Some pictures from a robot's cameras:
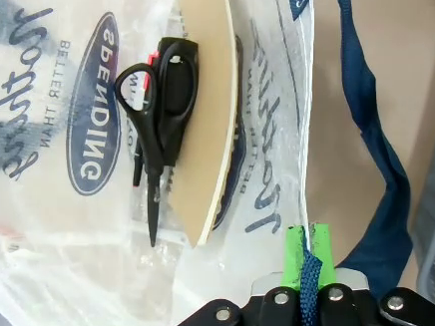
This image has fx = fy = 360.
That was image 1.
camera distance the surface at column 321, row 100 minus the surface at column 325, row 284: 20 centimetres.
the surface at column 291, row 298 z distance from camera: 10 centimetres.
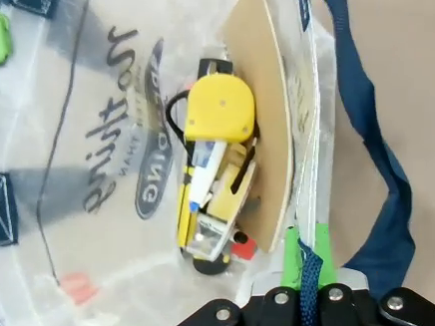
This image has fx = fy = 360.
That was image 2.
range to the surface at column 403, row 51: 34 centimetres.
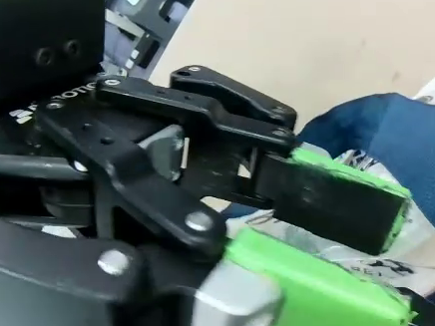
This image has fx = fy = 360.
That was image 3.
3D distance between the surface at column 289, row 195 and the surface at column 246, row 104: 4 centimetres.
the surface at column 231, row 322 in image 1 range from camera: 9 centimetres.
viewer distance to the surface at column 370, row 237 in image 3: 12 centimetres.
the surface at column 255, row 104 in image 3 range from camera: 14 centimetres.
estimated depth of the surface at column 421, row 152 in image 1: 28 centimetres.
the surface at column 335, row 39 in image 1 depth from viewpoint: 31 centimetres.
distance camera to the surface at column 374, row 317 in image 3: 7 centimetres.
